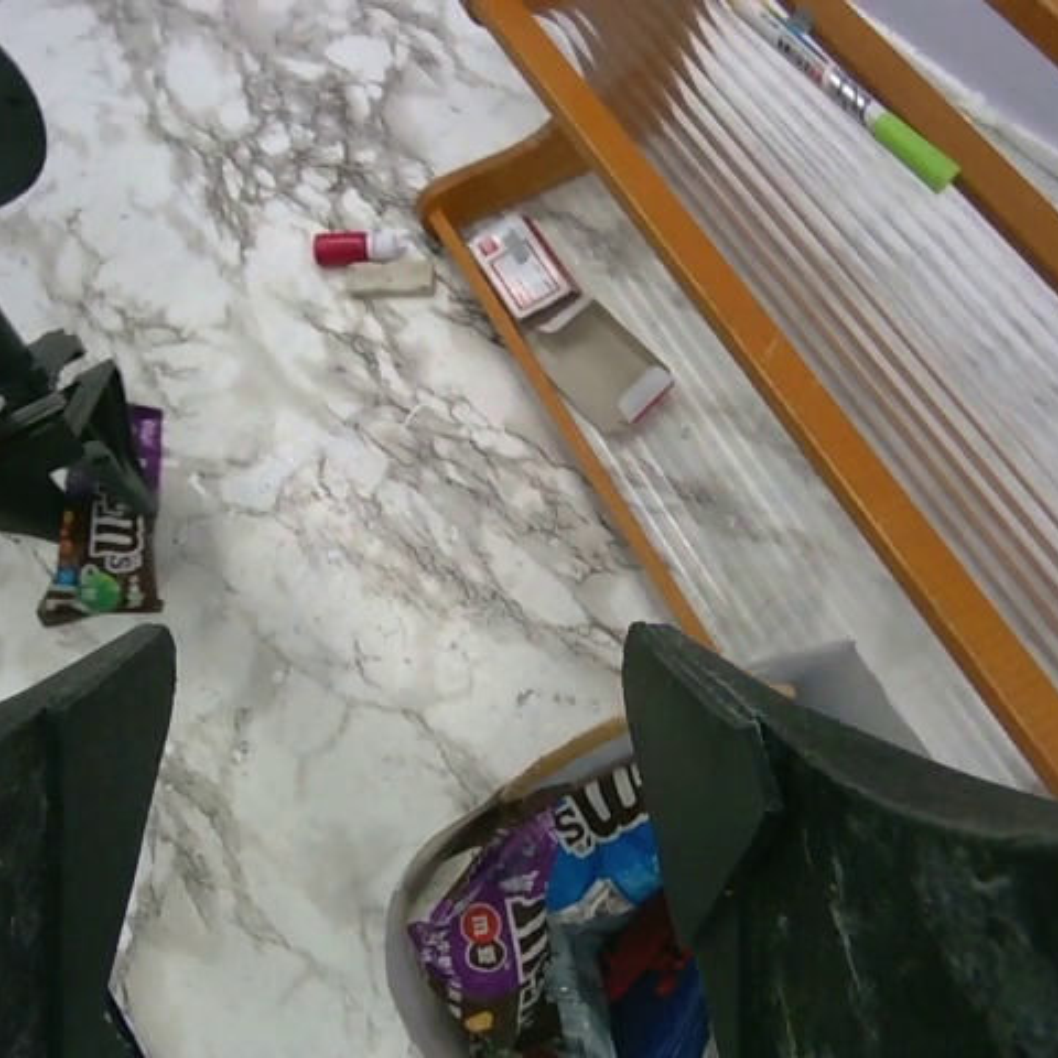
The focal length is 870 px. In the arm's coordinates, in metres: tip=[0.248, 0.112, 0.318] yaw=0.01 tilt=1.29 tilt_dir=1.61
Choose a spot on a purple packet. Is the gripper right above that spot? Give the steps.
Purple packet: pixel (481, 937)
Going straight down, the gripper lands at: (479, 811)
Gap right in the picture ≈ 0.007 m
Gap up in the picture ≈ -0.051 m
Picture right, in the arm's axes = (cos(yaw), sin(yaw)) = (cos(0.01), sin(0.01)) = (1.000, 0.010)
Picture up, in the arm's axes = (-sin(yaw), cos(yaw)) = (-0.010, 1.000)
Move = gap right × picture right + gap up × picture up = 0.007 × (1.000, 0.010) + (-0.051) × (-0.010, 1.000) = (0.008, -0.051) m
Goal = tip + move = (0.248, 0.112) + (0.008, -0.051) = (0.256, 0.061) m
Length of the move = √(0.008² + (-0.051)²) = 0.052 m
Lined up (within 0.02 m)? 0.052 ≥ 0.02, so no
